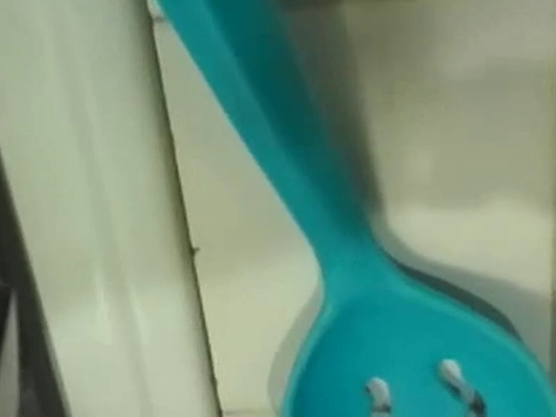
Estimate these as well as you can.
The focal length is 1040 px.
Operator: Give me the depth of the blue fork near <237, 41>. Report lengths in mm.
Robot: About 195 mm from the camera.
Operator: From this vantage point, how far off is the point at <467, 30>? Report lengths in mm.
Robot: 214 mm or so.
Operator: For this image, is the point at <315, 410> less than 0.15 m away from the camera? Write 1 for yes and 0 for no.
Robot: 0
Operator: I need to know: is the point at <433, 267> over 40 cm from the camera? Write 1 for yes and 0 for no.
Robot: 0
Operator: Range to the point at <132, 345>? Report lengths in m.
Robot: Around 0.270 m.
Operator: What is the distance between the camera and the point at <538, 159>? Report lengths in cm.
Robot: Close to 23.1 cm.
